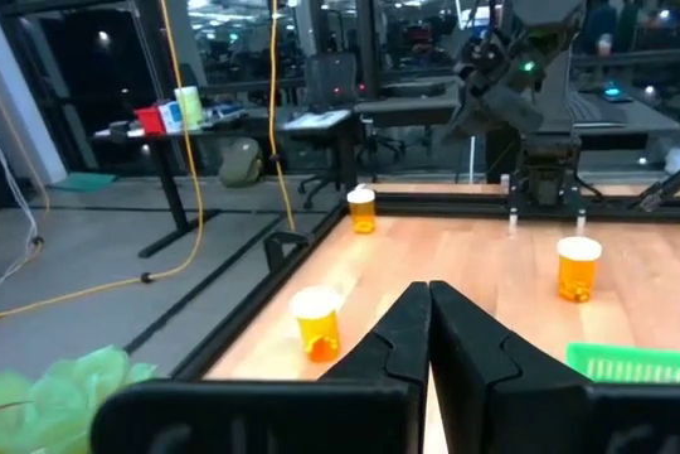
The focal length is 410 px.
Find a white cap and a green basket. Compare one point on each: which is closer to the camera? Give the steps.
White cap: at (579, 247), depth ≈ 47.6 cm
Green basket: at (621, 365), depth ≈ 32.5 cm
Comparison: 32.5 < 47.6
Closer: green basket
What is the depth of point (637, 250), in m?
0.58
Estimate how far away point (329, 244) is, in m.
0.68
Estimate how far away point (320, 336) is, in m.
0.42
